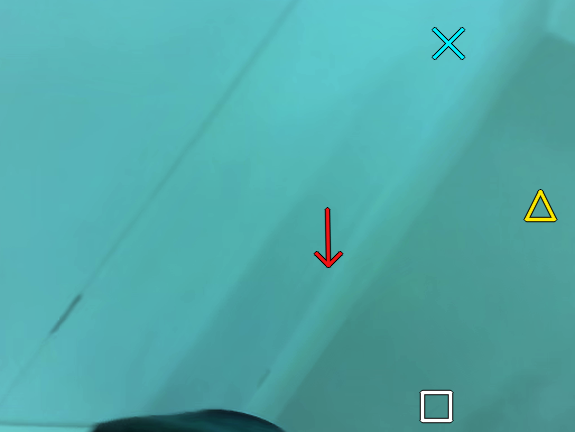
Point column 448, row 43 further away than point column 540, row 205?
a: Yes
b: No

b

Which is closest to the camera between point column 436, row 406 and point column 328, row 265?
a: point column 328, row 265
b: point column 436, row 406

a

